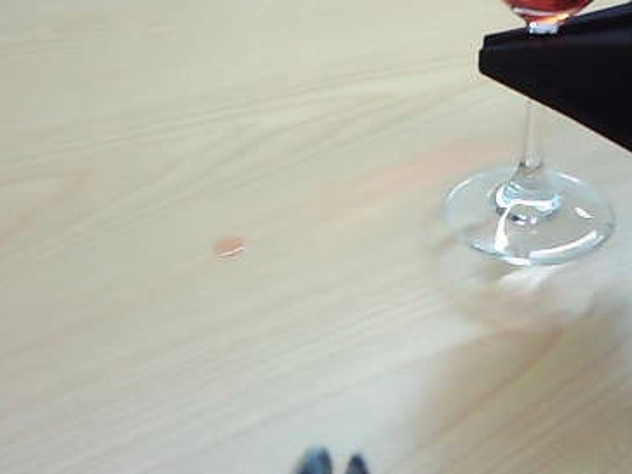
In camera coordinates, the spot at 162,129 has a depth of 44 cm.
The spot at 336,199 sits 39 cm from the camera.
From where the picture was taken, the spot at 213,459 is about 27 cm away.
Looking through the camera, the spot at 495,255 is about 35 cm away.
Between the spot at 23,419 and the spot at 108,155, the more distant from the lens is the spot at 108,155.
